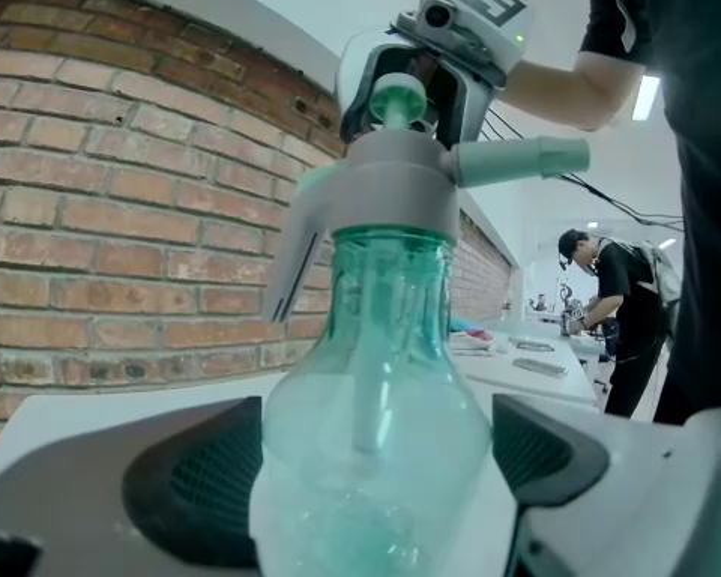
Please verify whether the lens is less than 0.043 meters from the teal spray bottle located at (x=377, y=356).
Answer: no
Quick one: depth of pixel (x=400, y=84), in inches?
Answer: 3.5 inches
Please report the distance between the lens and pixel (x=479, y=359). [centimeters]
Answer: 61.6 centimeters
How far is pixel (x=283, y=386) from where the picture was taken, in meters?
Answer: 0.079 meters
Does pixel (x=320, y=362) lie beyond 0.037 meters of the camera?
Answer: yes
